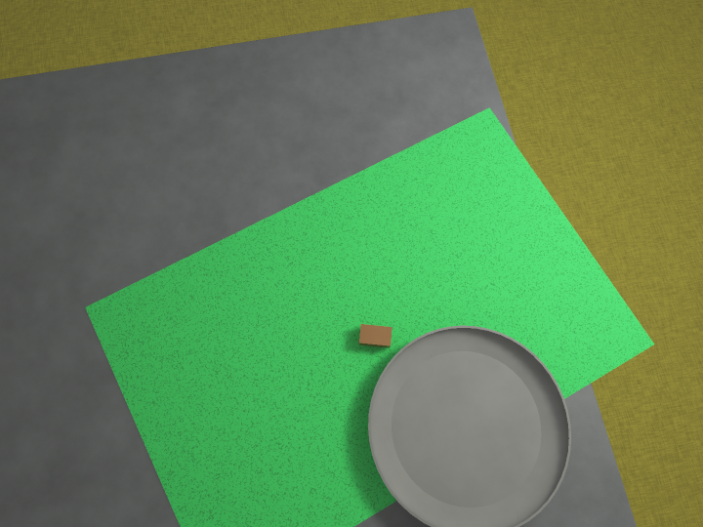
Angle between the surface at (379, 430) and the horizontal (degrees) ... 26
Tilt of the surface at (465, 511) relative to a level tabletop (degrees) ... 16
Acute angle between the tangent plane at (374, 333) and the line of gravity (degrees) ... 90
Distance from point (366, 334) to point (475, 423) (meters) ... 0.18
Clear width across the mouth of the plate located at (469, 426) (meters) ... 0.25
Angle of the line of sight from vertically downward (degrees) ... 17
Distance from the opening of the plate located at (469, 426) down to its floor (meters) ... 0.02
